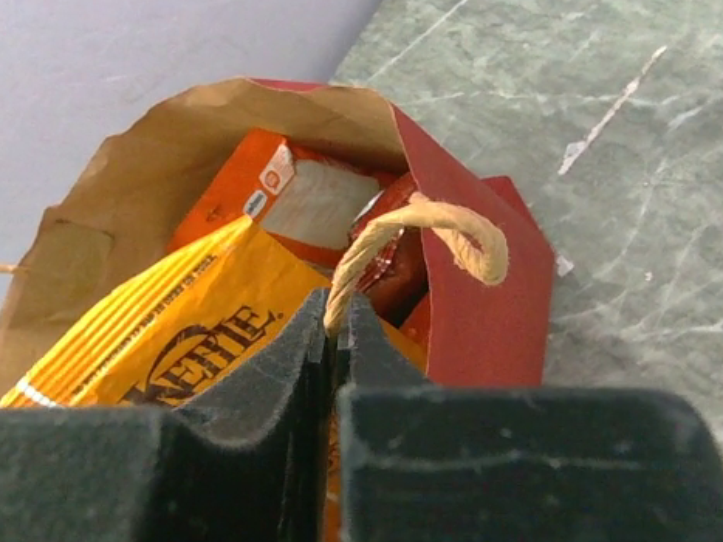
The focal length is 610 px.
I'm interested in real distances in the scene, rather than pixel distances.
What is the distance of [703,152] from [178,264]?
12.47 inches

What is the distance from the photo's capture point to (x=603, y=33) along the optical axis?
16.34 inches

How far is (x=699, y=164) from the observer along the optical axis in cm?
35.4

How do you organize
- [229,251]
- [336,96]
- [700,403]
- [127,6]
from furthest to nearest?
[127,6] > [700,403] > [336,96] > [229,251]

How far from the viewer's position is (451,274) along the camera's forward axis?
0.247 metres

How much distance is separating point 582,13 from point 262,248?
14.04 inches

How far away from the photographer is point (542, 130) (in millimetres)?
428

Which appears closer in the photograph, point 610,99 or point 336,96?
point 336,96

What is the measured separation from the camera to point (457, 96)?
19.18 inches

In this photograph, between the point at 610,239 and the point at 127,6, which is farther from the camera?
the point at 127,6

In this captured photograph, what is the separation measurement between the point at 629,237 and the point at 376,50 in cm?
30.9

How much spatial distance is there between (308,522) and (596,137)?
1.267ft

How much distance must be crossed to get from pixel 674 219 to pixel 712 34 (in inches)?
4.76

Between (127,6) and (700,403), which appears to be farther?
(127,6)

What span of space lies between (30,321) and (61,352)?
0.728 feet

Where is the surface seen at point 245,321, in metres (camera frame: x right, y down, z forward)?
(-0.037, 0.016, 0.194)

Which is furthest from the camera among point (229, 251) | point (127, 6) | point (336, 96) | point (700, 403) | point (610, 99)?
point (127, 6)

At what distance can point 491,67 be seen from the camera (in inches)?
18.55

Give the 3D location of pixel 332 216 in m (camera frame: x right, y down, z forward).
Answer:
(-0.018, -0.034, 0.372)

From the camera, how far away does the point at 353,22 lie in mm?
604

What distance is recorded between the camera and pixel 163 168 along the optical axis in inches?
13.77

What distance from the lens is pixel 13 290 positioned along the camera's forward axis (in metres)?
0.367

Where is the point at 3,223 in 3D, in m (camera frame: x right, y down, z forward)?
(-0.329, -0.044, 0.556)
